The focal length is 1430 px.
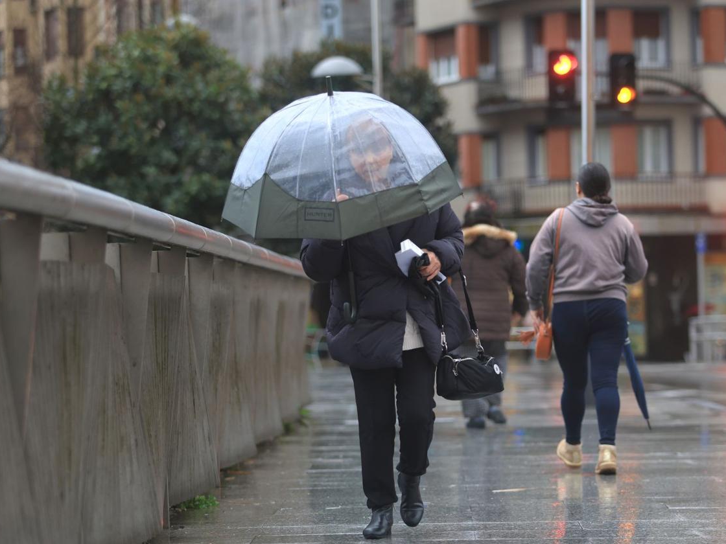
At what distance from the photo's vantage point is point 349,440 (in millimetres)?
11148

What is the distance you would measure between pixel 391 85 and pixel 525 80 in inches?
150

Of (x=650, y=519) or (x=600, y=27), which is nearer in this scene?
(x=650, y=519)

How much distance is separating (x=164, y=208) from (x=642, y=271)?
77.1 feet

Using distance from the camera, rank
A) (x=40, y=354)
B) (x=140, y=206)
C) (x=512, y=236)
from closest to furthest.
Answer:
(x=40, y=354), (x=140, y=206), (x=512, y=236)

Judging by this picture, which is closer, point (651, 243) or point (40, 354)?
point (40, 354)

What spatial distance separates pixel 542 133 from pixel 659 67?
3.75 m

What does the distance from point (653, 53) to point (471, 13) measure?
210 inches

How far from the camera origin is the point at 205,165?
3199 centimetres

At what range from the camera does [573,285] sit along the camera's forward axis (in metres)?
8.64

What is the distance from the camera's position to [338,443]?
10.9 metres

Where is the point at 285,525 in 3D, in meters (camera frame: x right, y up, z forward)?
(-0.36, -1.19, 6.71)

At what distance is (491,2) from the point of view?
40571 millimetres

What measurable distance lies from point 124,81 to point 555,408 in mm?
19369

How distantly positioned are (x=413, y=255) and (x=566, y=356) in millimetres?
2824

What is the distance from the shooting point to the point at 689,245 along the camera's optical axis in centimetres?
4055

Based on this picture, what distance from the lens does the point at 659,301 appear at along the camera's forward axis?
4018cm

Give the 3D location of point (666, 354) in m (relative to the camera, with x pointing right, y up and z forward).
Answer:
(8.49, -2.31, 39.89)

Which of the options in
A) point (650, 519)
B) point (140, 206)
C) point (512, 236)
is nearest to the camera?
point (140, 206)

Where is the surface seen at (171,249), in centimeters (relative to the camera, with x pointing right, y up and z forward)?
(-92, 11, 687)

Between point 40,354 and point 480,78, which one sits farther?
point 480,78

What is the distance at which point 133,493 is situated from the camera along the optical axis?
571 cm

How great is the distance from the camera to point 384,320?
6.26 m
